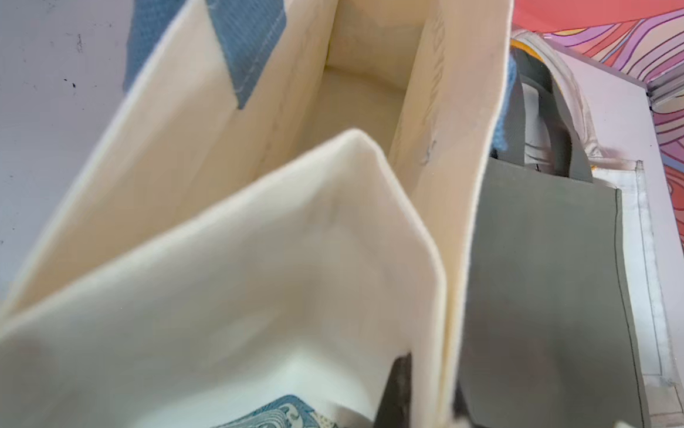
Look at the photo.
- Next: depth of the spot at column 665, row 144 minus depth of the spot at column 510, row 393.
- Approx. 291 millimetres.
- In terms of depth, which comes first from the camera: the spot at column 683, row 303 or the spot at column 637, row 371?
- The spot at column 637, row 371.
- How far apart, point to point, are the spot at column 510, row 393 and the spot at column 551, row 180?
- Approx. 214 millimetres.
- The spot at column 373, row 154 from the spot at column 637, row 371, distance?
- Approx. 502 millimetres.
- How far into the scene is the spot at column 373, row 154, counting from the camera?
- Approx. 75 millimetres.
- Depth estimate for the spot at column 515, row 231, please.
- Approx. 403 millimetres.
